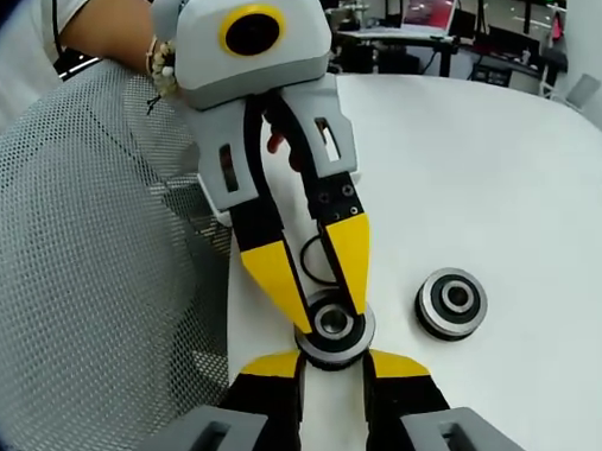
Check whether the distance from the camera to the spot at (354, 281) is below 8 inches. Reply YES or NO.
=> YES
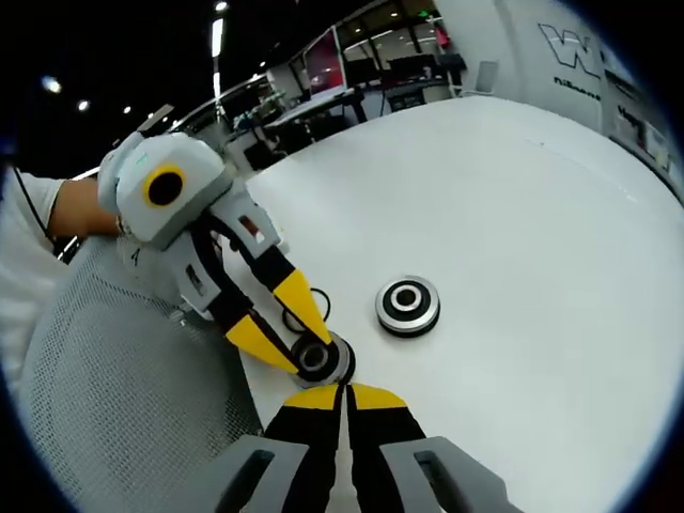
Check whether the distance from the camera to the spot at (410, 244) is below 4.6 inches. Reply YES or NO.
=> NO
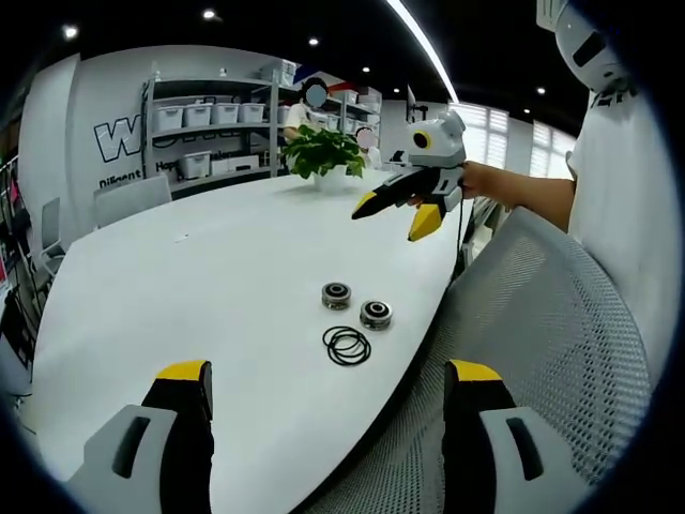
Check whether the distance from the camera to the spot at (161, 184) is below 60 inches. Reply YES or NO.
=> YES
